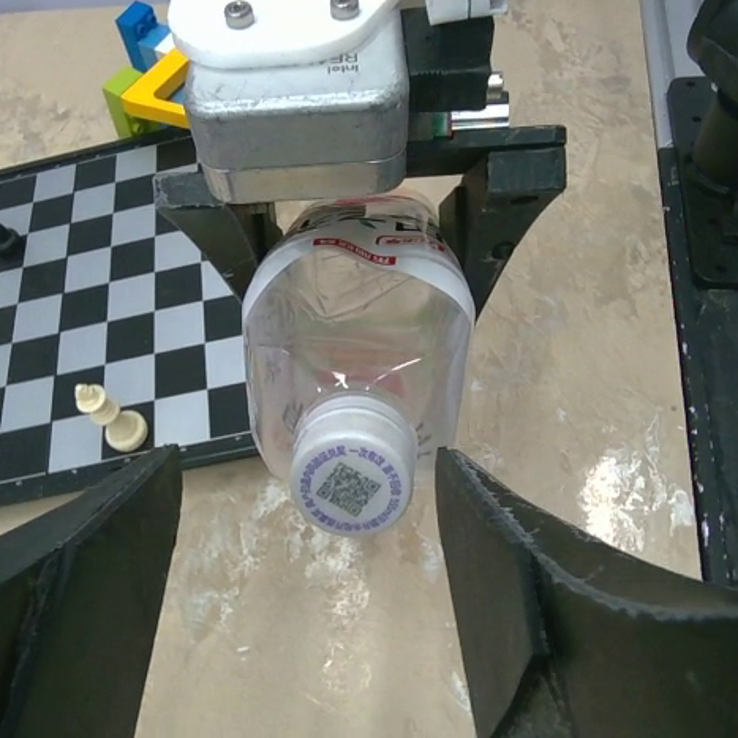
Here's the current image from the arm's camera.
The side of the image the white cap seen at [356, 444] must move toward to reach the white pawn is the left.
In the image, the white pawn is, relative to the labelled bottle, on the left.
In image terms, the vertical direction the labelled bottle must move to reach the white pawn is down.
